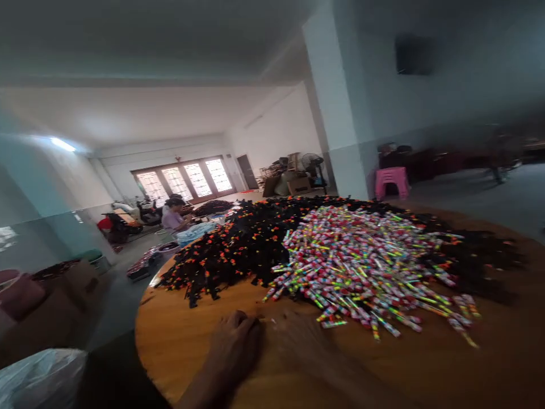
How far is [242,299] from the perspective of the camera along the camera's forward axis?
491mm

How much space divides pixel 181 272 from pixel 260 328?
1.317 ft

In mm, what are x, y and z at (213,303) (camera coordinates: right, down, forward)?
(-174, 380, 492)

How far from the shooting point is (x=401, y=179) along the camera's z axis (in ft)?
8.852

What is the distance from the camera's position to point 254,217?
672 mm

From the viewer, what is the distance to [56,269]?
168.6cm

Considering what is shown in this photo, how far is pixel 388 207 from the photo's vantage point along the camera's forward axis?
2.535 ft

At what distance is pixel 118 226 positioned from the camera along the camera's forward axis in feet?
16.488

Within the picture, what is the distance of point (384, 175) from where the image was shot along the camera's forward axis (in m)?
2.889

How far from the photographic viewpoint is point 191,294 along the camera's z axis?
52.8 cm

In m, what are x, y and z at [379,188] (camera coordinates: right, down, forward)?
(1.615, -0.328, 3.046)

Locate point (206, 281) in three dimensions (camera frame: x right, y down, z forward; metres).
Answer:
(-0.226, 0.344, 0.568)

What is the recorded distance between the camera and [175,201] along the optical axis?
7.869 feet
